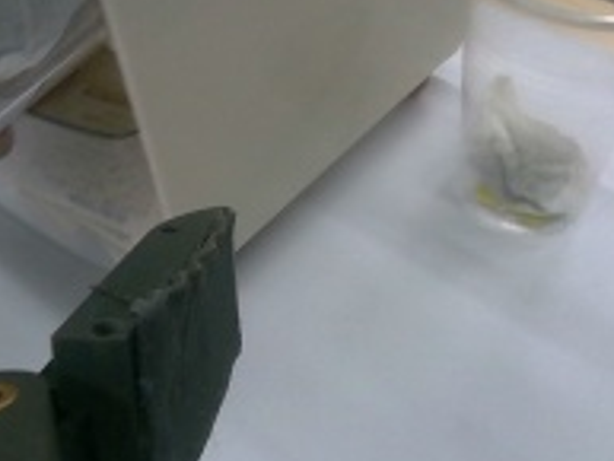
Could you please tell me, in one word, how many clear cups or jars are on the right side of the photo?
One

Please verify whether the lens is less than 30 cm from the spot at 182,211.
Yes.

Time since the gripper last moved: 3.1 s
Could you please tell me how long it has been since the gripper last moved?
3.1 seconds

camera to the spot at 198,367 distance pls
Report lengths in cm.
8.4

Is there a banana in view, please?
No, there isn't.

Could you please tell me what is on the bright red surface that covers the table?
The surface is actually white rather than red, and a clear container and a pale boxy object are on it.

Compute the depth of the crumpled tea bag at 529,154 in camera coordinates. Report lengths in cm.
20.7

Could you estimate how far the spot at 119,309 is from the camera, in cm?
7.3

